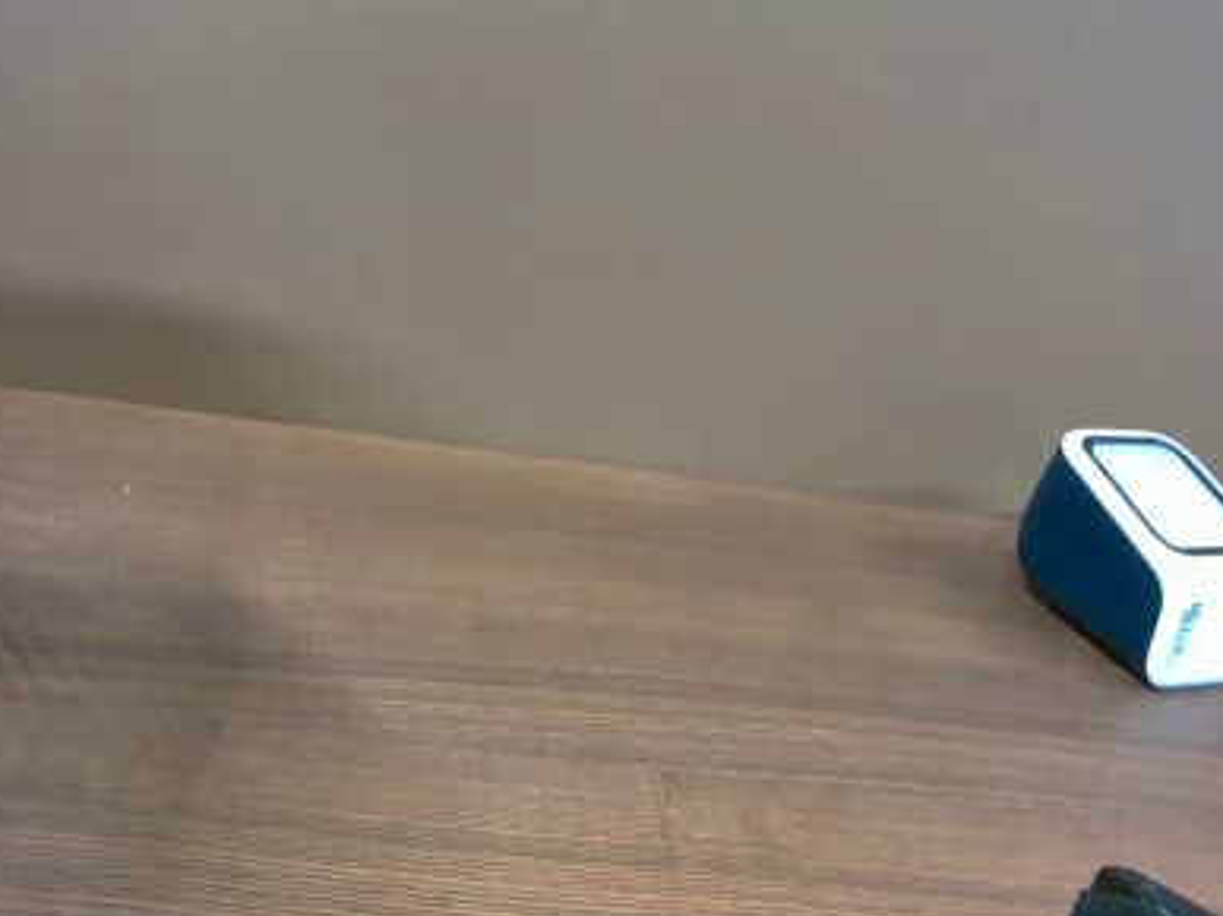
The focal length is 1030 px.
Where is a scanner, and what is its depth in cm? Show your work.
Location: (1158, 560)
Opposite edges: (1093, 643), (1218, 484)
Apparent size = sqrt((1218 - 1093)^2 + (643 - 484)^2) = 202 px
Real size ≈ 9.8 cm
Distance from the camera = focal length * real size / apparent size = 1030 * 9.8 / 202 = 50.0 cm
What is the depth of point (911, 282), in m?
0.58
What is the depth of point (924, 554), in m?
0.57
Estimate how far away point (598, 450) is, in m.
0.63
